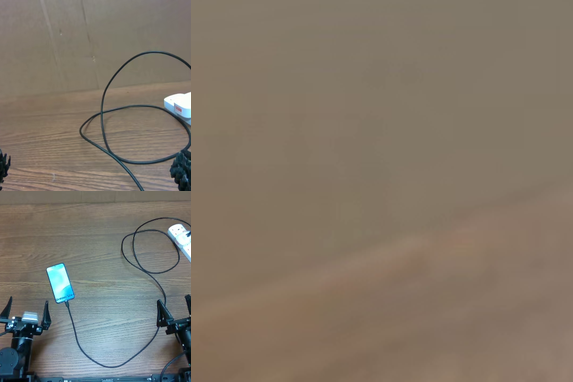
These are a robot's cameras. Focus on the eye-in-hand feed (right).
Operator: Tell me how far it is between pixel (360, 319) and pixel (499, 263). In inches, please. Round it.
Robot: 5 inches
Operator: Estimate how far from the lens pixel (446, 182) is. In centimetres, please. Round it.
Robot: 63 centimetres
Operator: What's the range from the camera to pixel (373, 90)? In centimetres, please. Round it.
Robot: 61 centimetres
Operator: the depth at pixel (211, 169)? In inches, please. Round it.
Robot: 25 inches
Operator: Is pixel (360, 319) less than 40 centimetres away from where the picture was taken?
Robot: no
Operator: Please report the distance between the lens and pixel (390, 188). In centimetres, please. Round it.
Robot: 64 centimetres
